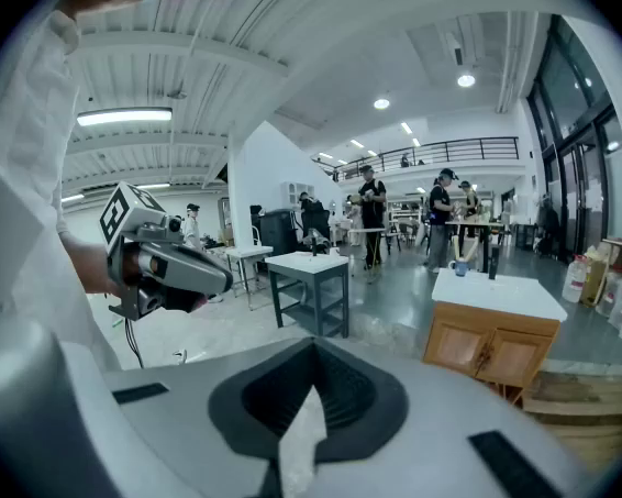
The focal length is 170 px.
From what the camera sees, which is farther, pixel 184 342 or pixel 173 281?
pixel 184 342

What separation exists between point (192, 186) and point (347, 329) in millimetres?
6182

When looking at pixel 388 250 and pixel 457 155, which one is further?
pixel 457 155

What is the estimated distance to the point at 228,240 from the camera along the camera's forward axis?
3.33 metres

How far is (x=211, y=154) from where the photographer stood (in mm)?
3260

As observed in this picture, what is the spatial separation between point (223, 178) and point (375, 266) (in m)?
4.54

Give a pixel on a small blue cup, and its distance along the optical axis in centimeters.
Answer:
[461,266], 70.1 centimeters

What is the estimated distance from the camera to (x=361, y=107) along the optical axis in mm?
5610

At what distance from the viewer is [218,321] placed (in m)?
1.86

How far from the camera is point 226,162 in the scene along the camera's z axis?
3.41 metres

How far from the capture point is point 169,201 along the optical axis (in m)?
4.43

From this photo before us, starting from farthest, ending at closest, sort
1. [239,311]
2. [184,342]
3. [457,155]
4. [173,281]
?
1. [457,155]
2. [239,311]
3. [184,342]
4. [173,281]

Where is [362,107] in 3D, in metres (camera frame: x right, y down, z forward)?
(2.053, -5.934, 5.594)

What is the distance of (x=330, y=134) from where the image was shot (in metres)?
7.32

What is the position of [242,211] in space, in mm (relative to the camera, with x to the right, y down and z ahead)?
(-1158, -636, 2674)

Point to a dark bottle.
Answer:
[493, 259]

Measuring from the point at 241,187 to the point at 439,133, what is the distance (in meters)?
7.07

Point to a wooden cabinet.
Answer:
(491, 349)

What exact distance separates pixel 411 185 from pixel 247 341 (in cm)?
755.3

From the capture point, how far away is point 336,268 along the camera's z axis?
1292mm
